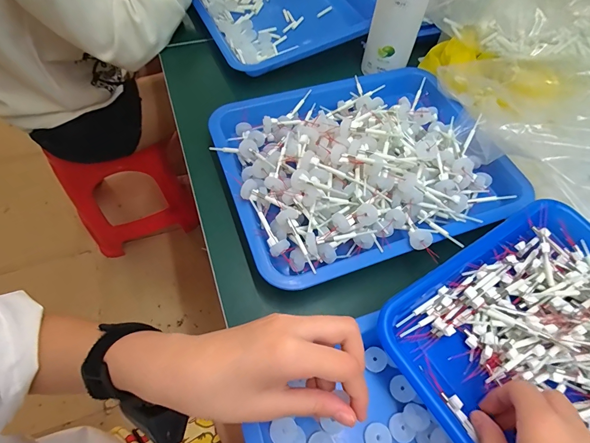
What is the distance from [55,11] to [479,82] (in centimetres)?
59.1

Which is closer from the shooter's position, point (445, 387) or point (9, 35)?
point (445, 387)

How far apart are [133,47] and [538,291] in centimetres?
60.1

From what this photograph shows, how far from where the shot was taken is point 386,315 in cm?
28.0

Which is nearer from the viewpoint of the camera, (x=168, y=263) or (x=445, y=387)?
(x=445, y=387)

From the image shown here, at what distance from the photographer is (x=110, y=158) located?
819 millimetres

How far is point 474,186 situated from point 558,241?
0.333 feet

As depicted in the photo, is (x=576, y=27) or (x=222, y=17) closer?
(x=576, y=27)

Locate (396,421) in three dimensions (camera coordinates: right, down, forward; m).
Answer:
(0.085, 0.168, 0.283)

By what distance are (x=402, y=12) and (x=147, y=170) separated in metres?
0.77

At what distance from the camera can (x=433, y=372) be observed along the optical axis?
10.94 inches

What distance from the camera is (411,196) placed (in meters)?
0.35

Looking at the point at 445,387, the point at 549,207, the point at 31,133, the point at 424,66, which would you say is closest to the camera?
the point at 445,387

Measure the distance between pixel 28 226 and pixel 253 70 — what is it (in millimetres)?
1294

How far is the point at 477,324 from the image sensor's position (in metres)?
0.29

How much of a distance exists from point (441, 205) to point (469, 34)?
0.28 meters

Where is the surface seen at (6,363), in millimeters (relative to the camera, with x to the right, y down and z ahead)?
(-231, 114, 271)

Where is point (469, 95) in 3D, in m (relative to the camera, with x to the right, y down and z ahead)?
(0.234, -0.168, 0.453)

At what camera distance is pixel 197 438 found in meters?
0.45

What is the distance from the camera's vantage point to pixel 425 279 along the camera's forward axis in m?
0.30

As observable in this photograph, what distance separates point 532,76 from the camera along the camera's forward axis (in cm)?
42.4

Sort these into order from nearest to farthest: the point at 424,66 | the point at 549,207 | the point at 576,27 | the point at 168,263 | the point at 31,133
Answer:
the point at 549,207
the point at 576,27
the point at 424,66
the point at 31,133
the point at 168,263

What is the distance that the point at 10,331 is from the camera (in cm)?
28.2
